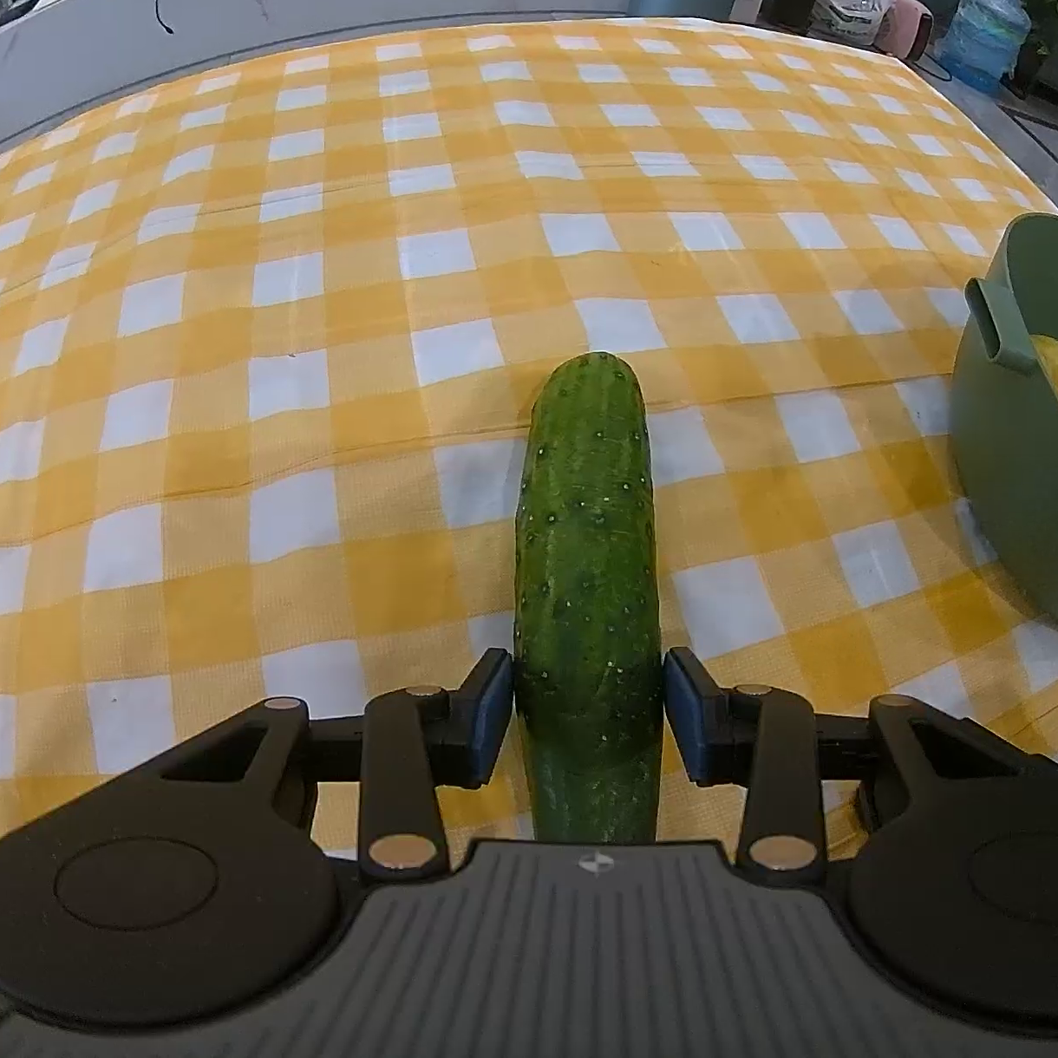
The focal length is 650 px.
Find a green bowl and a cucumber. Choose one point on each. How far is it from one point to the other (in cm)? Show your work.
Green bowl: at (1017, 519), depth ≈ 18.9 cm
Cucumber: at (585, 589), depth ≈ 14.1 cm
Difference across the image ≈ 14.8 cm
Depth difference = 18.9 - 14.1 = 4.8 cm
Distance = sqrt(difference across the image^2 + depth difference^2) = sqrt(14.8^2 + 4.8^2) = 15.6 cm
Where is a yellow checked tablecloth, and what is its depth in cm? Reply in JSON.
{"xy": [331, 322], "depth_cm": 22.0}
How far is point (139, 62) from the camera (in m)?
0.927
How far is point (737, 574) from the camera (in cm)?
19.8
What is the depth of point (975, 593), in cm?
20.9
